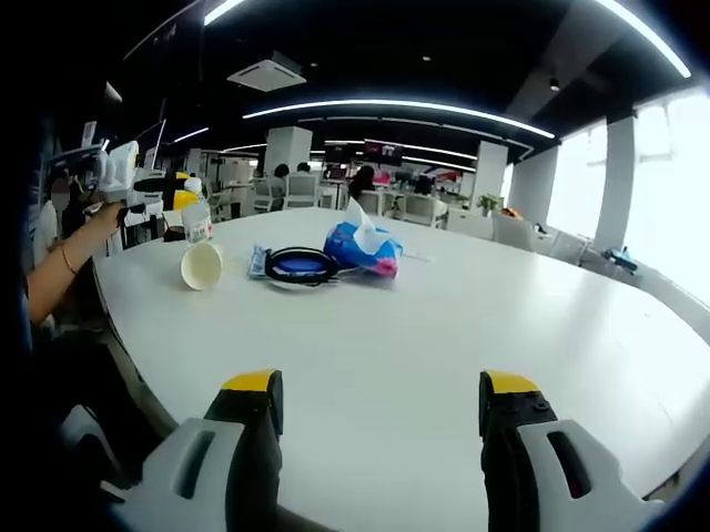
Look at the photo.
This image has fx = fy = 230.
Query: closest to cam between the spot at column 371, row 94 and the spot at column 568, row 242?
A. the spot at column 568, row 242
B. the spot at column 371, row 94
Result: A
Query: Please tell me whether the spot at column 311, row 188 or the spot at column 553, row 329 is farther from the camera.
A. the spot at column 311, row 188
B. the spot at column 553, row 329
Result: A
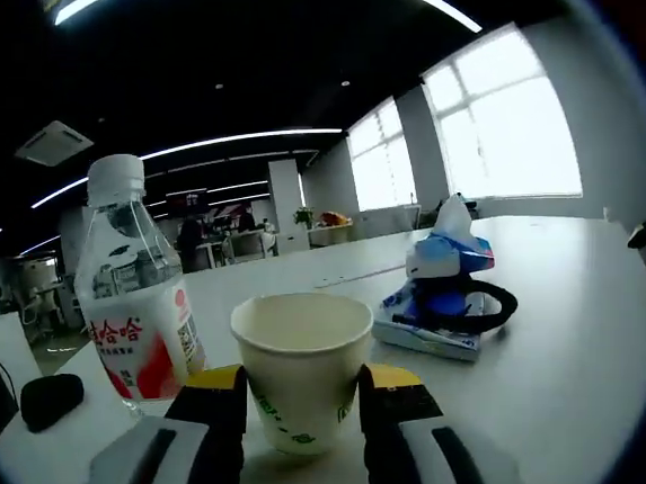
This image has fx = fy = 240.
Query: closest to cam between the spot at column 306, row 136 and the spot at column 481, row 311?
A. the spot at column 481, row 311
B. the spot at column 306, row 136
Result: A
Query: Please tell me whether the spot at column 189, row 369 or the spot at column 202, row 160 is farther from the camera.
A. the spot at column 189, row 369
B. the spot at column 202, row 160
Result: B
